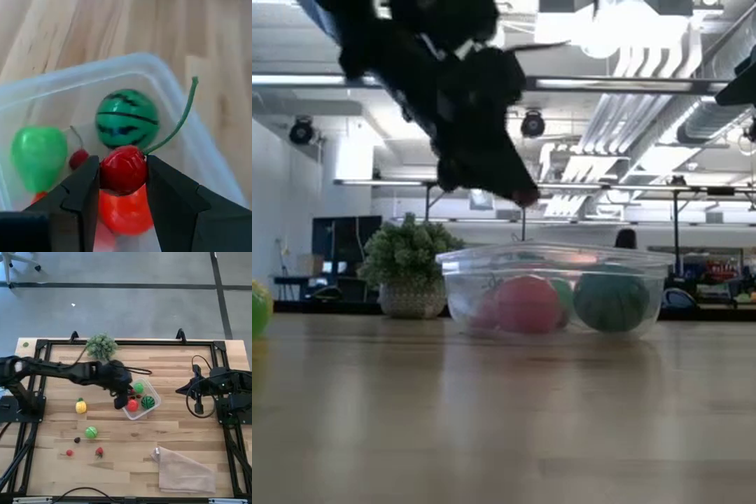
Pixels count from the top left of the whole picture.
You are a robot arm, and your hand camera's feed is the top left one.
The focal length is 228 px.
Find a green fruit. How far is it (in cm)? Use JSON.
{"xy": [40, 152], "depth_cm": 18.2}
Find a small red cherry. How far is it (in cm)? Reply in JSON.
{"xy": [123, 170], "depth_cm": 9.7}
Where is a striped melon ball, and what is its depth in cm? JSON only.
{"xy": [126, 120], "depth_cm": 19.2}
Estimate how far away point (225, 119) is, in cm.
28.2
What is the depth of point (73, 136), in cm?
24.2
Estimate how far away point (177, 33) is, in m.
0.330
